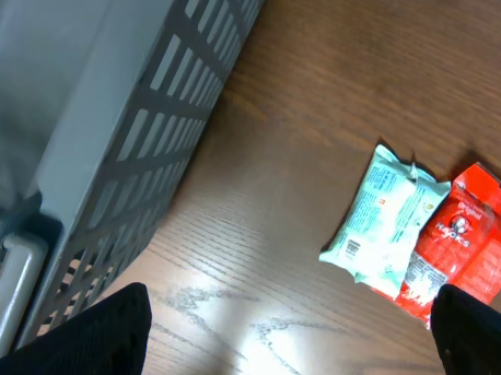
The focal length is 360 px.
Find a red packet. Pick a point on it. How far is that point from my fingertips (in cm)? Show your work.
Where the fingertips would meet: pixel (284, 303), depth ≈ 9.5 cm
Red packet: pixel (484, 233), depth ≈ 33.5 cm
Forward = object depth − fingertip depth = 33.5 − 9.5 = 24.0 cm
Right of the fingertips ≈ 18.6 cm
Down from the fingertips ≈ 1.9 cm
Straight-line distance = √(forward² + right² + down²) = √(24.0² + 18.6² + 1.9²) = 30.4 cm
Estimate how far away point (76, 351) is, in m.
0.066
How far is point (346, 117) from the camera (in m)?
0.368
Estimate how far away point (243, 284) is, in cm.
38.5
